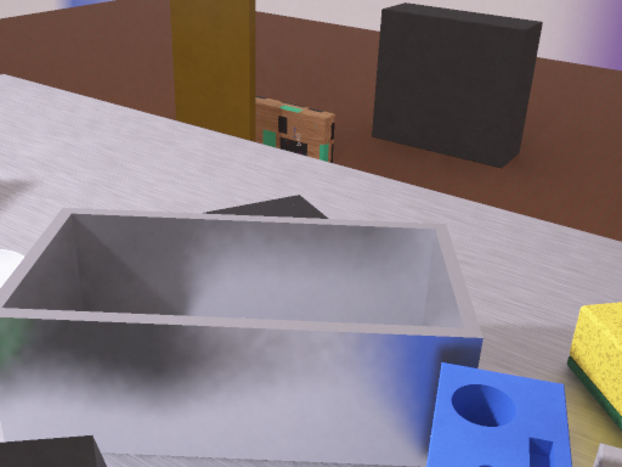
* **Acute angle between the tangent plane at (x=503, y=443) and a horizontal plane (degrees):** 0
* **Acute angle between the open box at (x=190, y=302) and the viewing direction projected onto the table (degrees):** 90
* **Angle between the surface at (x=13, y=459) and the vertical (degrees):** 0
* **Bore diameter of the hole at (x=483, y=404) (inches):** 0.9
